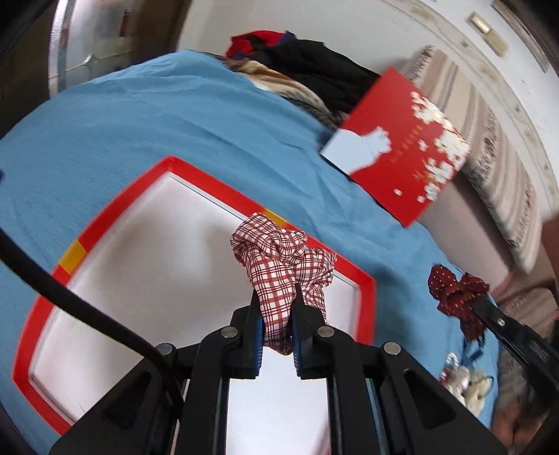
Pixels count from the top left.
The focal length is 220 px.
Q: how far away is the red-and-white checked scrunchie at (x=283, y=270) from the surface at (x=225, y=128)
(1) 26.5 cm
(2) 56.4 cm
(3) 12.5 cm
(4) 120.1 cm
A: 1
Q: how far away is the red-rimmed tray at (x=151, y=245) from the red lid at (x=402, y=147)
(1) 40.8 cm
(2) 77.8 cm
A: 1
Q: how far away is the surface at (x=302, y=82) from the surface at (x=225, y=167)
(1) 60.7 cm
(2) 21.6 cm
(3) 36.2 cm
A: 3
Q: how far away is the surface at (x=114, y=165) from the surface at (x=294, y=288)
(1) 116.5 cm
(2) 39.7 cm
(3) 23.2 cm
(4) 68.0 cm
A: 3
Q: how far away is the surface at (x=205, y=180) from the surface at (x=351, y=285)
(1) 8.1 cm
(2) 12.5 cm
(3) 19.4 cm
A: 3
